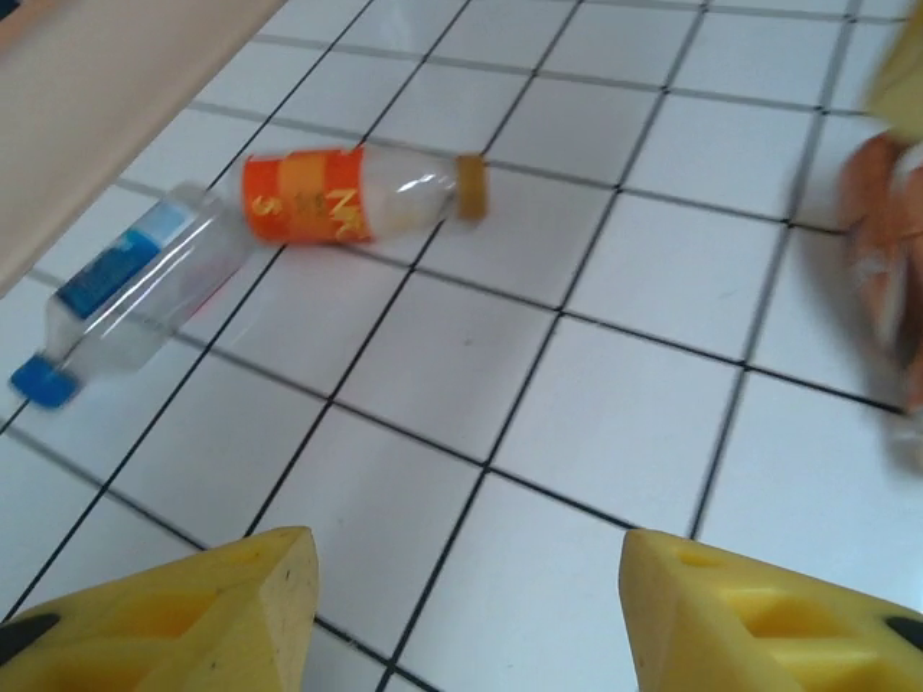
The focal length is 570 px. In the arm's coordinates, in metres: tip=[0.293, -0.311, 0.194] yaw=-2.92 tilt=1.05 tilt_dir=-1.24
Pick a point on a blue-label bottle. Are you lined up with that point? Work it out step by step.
Blue-label bottle: pixel (127, 289)
Spot straight below the gripper: (545, 657)
Error right in the image: about -0.224 m
Error up in the image: about 0.190 m
Image right, in the arm's axes = (cos(yaw), sin(yaw)) = (cos(-2.92), sin(-2.92)) = (-0.976, -0.220)
Image up, in the arm's axes = (-sin(yaw), cos(yaw)) = (0.220, -0.976)
Move = error right * image right + error up * image up = -0.224 * (-0.976, -0.220) + 0.190 * (0.220, -0.976) = (0.260, -0.136) m
New position = tip + move = (0.293, -0.311) + (0.260, -0.136) = (0.553, -0.447) m
Distance to move = sqrt(0.260^2 + (-0.136)^2) = 0.293 m
Lined up (within 0.02 m)? 0.293 >= 0.02, so no
